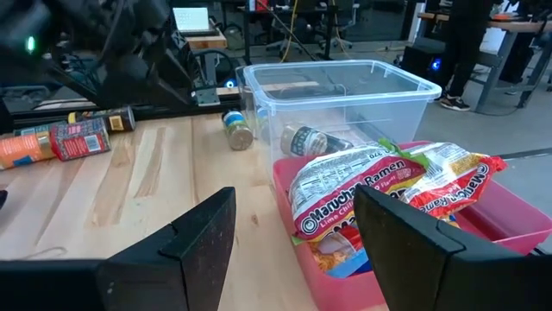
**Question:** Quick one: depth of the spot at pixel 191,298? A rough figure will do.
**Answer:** Roughly 7 cm

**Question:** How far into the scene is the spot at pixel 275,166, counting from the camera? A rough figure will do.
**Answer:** Roughly 38 cm

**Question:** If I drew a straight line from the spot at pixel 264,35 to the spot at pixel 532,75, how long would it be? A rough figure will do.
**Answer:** Roughly 320 cm

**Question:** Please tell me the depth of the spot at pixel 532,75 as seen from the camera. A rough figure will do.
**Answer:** Roughly 279 cm

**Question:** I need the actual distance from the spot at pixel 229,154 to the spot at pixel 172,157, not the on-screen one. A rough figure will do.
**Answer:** Roughly 10 cm

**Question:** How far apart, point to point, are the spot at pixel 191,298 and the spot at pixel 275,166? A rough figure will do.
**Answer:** Roughly 31 cm

